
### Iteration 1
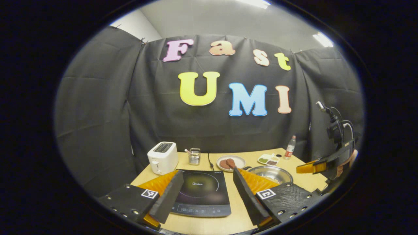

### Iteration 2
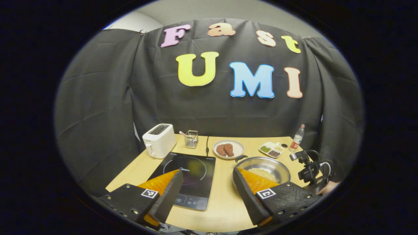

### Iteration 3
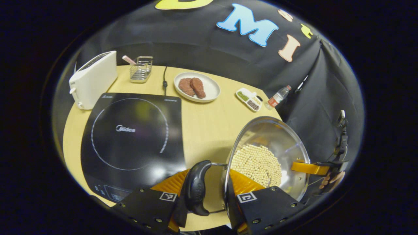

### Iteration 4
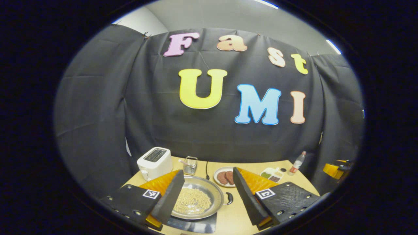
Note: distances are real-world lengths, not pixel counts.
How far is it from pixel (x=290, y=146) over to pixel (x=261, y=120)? Around 0.480 meters
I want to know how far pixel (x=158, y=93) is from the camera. Around 0.689 meters
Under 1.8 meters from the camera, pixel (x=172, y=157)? Yes
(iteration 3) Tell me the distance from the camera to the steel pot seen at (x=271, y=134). Around 0.225 meters
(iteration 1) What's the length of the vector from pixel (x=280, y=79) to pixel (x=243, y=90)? Around 0.474 meters
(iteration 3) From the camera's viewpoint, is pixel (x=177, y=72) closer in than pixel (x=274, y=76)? Yes
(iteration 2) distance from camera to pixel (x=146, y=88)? Around 0.784 meters
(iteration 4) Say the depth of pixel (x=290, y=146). Around 0.736 meters
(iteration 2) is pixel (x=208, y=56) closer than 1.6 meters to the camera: Yes
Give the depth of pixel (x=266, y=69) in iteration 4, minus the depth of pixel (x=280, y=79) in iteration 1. -0.162 meters
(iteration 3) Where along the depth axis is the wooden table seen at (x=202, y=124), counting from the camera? Around 0.311 meters
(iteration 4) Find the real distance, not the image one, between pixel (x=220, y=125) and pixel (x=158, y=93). Around 0.517 meters
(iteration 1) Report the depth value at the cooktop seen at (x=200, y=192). Around 0.350 meters
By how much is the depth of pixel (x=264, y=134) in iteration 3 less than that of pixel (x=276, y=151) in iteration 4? 0.523 meters
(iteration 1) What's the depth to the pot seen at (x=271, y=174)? Around 0.476 meters
